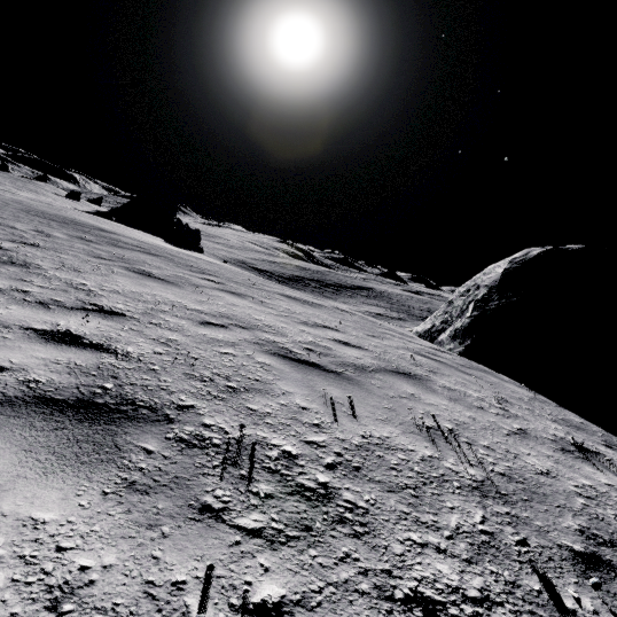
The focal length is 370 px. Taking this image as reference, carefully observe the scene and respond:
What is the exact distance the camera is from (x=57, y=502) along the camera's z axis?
140 centimetres

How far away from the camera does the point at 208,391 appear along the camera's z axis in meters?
2.79

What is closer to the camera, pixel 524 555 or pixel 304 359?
pixel 524 555

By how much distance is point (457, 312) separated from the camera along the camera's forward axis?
12420 mm

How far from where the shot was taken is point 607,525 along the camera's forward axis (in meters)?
2.77

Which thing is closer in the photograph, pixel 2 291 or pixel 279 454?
pixel 279 454

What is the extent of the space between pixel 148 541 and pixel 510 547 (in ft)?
6.47

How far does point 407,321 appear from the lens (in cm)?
5490

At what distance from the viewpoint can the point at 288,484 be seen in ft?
6.61

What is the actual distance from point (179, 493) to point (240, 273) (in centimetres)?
1161

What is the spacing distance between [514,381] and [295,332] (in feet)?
18.7

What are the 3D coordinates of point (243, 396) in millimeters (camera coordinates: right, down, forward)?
(-526, 708, 2912)

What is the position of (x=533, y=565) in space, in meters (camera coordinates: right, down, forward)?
(1.22, 1.40, 2.04)

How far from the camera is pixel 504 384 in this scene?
7541 millimetres

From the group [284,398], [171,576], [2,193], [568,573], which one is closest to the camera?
[171,576]

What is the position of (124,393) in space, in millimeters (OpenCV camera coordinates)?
(-1226, 570, 2367)

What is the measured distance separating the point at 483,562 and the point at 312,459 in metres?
1.03

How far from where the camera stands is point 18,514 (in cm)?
130

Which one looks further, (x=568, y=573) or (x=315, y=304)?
(x=315, y=304)

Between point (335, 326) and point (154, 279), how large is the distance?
358 cm

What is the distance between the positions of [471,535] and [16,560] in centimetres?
217

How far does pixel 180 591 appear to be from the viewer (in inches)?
48.1

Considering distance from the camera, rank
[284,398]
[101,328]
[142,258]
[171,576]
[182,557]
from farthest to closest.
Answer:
[142,258] → [101,328] → [284,398] → [182,557] → [171,576]
